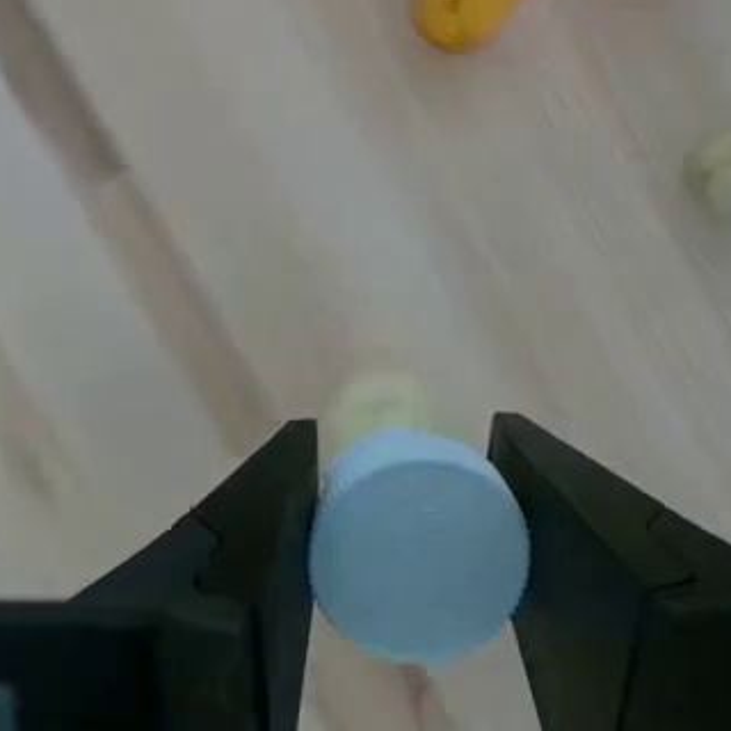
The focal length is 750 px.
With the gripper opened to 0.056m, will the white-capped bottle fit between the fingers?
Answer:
yes
